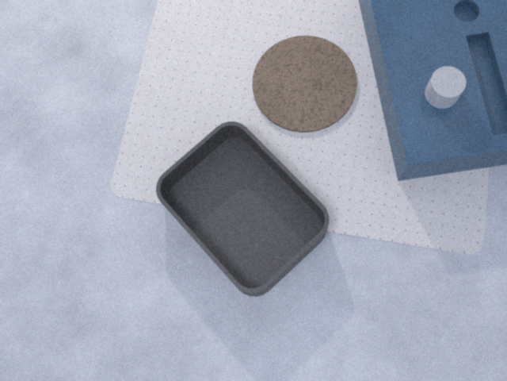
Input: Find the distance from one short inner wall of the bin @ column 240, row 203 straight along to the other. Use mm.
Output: 124 millimetres
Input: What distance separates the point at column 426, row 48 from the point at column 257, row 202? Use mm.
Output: 199 millimetres
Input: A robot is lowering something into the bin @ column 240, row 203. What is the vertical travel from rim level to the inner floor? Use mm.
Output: 30 millimetres
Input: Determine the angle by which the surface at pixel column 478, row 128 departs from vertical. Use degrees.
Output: 90 degrees
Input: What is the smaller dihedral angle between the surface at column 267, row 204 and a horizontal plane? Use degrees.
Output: 0 degrees
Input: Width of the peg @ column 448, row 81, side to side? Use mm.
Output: 27 millimetres
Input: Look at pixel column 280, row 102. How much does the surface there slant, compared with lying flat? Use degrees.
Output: 0 degrees
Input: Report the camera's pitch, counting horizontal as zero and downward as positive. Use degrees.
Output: 74 degrees
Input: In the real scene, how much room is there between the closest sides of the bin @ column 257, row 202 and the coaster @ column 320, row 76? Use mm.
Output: 27 millimetres
